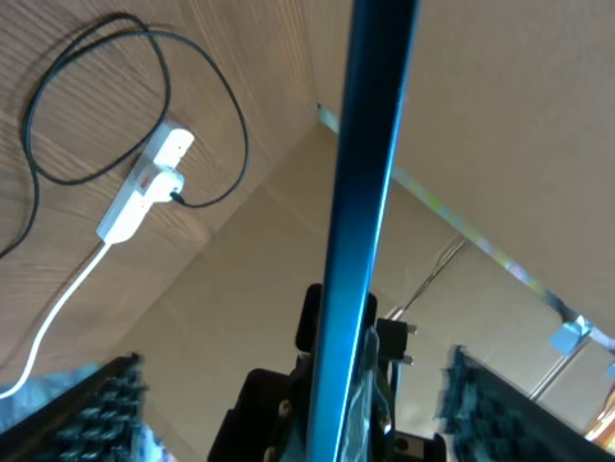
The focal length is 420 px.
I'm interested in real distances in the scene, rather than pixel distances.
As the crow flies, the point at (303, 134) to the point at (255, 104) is 28.8 centimeters.
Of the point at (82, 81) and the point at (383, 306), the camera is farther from the point at (383, 306).
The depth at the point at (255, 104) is 73.1 centimeters.
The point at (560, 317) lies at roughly 95.2 centimeters from the camera.
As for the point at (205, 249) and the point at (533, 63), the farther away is the point at (205, 249).
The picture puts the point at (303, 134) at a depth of 100.7 centimeters.
